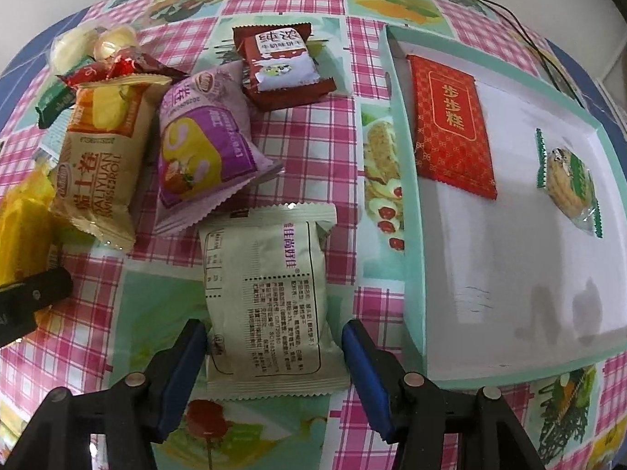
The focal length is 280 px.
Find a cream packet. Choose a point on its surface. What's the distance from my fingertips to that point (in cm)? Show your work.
Where the fingertips would meet: pixel (273, 327), depth ≈ 12.9 cm
Cream packet: pixel (270, 339), depth ≈ 10.9 cm
Ahead = object depth − fingertip depth = 10.9 − 12.9 = -2.0 cm
Right of the fingertips ≈ -0.2 cm
Down from the fingertips ≈ -0.1 cm
Straight-line distance = √(ahead² + right² + down²) = √((-2.0)² + (-0.2)² + (-0.1)²) = 2.0 cm
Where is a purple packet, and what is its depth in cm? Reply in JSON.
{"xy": [209, 155], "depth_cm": 11.6}
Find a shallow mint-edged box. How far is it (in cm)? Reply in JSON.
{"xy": [415, 296], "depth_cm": 10.5}
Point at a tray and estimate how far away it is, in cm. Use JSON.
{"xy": [512, 294], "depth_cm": 11.7}
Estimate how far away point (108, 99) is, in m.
0.121
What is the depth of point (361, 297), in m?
0.129
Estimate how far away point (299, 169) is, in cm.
15.1
